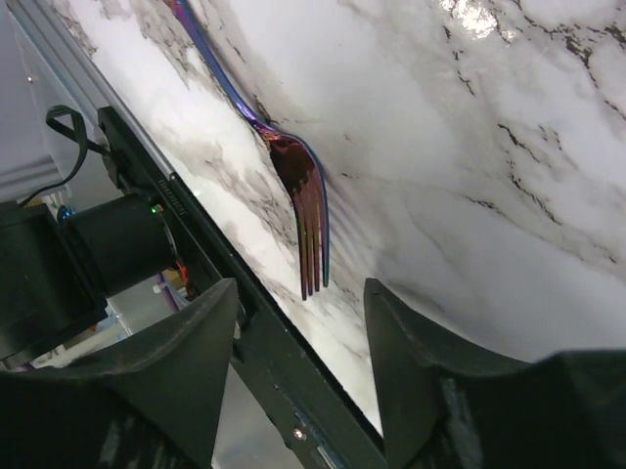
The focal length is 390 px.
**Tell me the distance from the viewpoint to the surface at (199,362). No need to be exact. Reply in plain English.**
0.10 meters from the camera.

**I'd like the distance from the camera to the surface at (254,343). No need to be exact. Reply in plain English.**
Estimated at 0.28 meters.

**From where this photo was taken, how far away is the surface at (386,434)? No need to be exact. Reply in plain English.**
It's 0.11 meters away.

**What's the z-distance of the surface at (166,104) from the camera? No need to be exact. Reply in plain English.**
Around 0.22 meters.

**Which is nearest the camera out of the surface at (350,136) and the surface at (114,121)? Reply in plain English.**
It looks like the surface at (350,136) is nearer.

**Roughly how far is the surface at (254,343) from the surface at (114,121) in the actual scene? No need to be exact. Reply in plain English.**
Best guess: 0.19 meters.

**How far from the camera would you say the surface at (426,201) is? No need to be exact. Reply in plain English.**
0.12 meters.

